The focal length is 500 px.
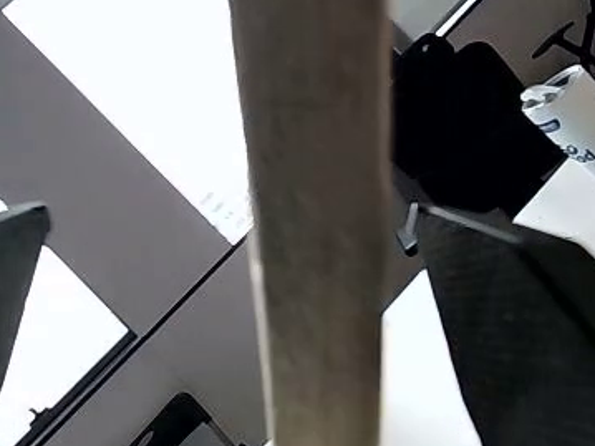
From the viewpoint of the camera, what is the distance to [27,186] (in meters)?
1.645

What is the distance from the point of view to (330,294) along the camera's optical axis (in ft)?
0.271

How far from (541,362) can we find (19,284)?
77mm

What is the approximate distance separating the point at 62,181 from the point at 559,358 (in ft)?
6.009

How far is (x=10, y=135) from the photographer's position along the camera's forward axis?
163.1 centimetres

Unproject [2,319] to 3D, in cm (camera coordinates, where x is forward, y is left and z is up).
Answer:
(7.2, 4.5, -1.5)

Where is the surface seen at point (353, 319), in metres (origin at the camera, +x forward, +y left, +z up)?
(0.085, -0.009, -0.015)

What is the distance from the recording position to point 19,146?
1.637 meters

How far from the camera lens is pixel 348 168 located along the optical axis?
7.7cm

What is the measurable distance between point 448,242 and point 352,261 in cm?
2.0

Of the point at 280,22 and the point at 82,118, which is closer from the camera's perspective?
the point at 280,22

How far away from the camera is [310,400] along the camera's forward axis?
8.8 centimetres

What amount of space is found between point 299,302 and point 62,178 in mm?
1806

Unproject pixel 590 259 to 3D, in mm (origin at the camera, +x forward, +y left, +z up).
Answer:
(77, -39, -5)

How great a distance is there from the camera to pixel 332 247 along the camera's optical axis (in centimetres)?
8.0

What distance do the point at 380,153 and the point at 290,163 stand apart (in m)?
0.014

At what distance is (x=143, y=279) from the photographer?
1753 mm

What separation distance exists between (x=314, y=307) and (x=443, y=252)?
0.083ft

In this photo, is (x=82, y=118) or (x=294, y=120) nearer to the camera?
(x=294, y=120)

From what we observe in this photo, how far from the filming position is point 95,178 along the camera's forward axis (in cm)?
170.7
